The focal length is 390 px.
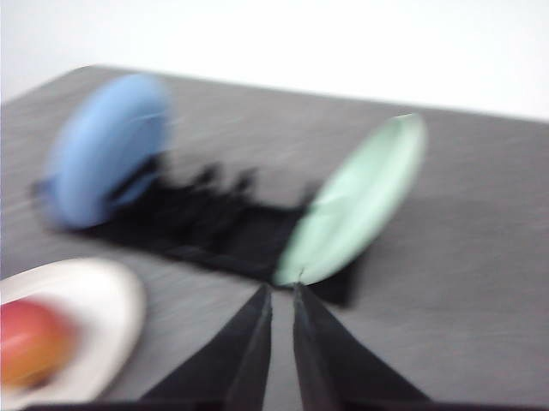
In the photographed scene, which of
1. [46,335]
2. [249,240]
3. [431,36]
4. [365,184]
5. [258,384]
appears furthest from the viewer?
[431,36]

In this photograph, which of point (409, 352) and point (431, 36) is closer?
point (409, 352)

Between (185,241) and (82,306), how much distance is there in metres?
0.13

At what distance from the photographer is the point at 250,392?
85mm

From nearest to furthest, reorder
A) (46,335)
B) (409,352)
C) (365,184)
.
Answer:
1. (46,335)
2. (409,352)
3. (365,184)

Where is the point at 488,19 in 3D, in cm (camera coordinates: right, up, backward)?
(32.5, 29.2, -61.3)

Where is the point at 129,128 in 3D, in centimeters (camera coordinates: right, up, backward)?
(-17.3, 8.6, -43.9)

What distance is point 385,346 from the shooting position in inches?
14.72

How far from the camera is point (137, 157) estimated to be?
1.612 ft

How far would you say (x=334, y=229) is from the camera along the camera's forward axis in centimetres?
44.9

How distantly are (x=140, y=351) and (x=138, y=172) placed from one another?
22.8 cm

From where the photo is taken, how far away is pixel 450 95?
0.71 meters

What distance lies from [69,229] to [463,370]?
0.50 m

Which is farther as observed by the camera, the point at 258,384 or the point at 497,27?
the point at 497,27

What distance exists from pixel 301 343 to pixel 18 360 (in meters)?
0.32

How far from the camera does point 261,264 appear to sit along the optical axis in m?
0.46

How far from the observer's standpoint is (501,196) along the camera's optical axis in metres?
0.53

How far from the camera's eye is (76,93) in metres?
0.89

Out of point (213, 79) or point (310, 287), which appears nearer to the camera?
point (310, 287)

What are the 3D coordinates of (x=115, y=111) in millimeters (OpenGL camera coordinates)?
(-178, 99, -415)

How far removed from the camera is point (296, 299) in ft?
0.40

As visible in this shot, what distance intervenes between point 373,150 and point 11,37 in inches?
46.70

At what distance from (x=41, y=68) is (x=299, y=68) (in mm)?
823
